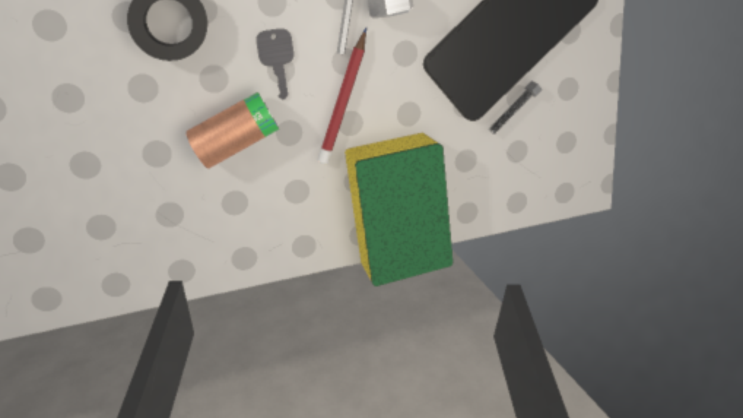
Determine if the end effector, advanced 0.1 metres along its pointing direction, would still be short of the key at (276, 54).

yes

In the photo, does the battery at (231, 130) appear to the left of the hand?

yes

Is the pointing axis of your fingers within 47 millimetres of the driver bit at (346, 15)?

yes

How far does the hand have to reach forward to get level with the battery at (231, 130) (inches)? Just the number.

9

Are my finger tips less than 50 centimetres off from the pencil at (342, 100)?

yes

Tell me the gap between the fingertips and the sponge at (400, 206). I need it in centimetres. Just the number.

30

